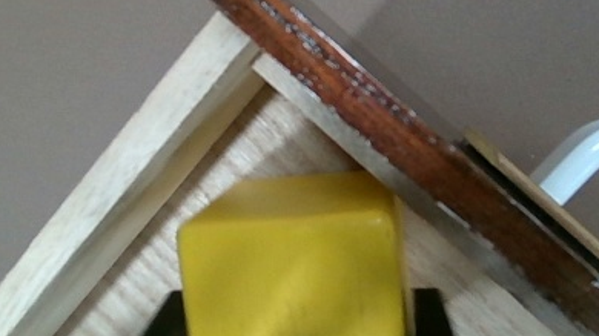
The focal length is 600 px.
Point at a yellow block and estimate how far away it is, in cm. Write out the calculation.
Pixel: (294, 272)
Opposite edges: (187, 311), (403, 298)
Size in the image = √((403 − 187)² + (311 − 298)²) = 216 px
Physical size ≈ 4.7 cm
Depth = focal length × physical size ÷ size in the image = 600 × 4.7 ÷ 216 = 13.1 cm
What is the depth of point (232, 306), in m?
0.129
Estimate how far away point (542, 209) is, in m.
0.121
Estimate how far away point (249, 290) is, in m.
0.128
